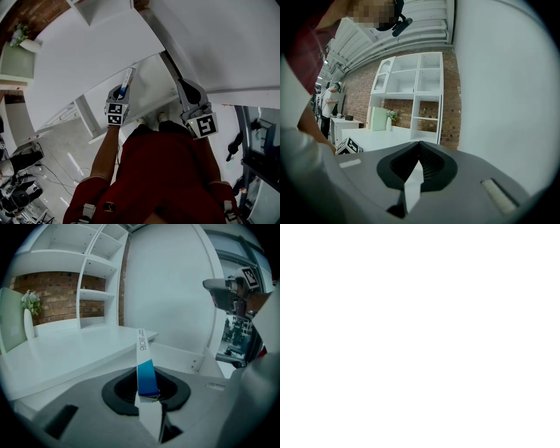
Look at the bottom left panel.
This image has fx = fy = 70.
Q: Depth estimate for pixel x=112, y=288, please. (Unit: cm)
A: 47.9
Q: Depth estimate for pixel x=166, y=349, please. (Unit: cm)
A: 31.1
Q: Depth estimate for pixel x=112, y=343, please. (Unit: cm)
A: 20.0
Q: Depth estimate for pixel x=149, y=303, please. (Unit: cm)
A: 68.4
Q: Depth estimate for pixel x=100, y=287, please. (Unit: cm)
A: 57.8
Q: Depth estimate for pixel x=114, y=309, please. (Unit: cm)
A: 50.3
